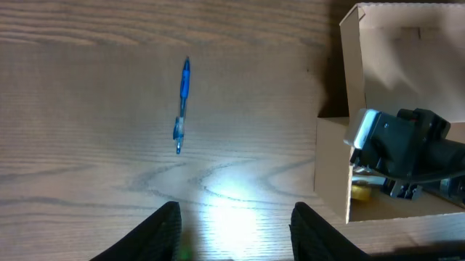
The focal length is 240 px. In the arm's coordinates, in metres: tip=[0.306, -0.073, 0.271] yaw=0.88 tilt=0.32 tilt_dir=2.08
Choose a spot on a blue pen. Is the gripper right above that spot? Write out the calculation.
Blue pen: at (178, 131)
Where the gripper would land: (211, 124)
Gap right in the image: about -0.052 m
Gap up in the image: about -0.011 m
Image right, in the arm's axes = (cos(yaw), sin(yaw)) = (cos(0.88), sin(0.88)) = (0.637, 0.771)
Image up, in the arm's axes = (-sin(yaw), cos(yaw)) = (-0.771, 0.637)
Move = gap right * image right + gap up * image up = -0.052 * (0.637, 0.771) + (-0.011) * (-0.771, 0.637) = (-0.025, -0.047) m
New position = tip + move = (0.306, -0.073) + (-0.025, -0.047) = (0.281, -0.120) m
Length of the move = sqrt((-0.025)^2 + (-0.047)^2) = 0.053 m
Lined up (within 0.02 m)? 0.053 >= 0.02, so no
